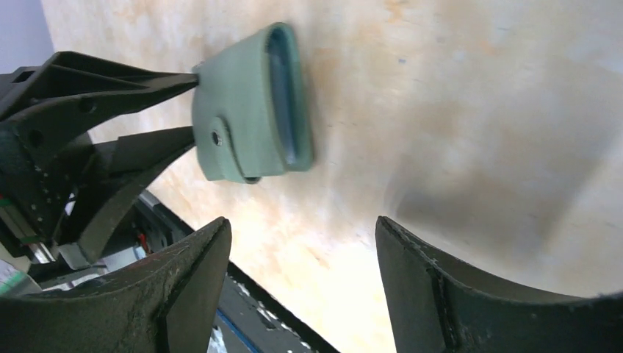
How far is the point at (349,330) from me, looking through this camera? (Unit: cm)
It's about 19.9 cm away.
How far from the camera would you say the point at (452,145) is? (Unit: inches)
About 4.8 in.
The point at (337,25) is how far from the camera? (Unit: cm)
Approximately 14.2 cm.
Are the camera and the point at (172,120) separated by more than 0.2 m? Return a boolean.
True
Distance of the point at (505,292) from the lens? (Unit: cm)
Somewhere near 6.7 cm.
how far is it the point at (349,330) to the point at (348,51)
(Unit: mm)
approx 163 mm
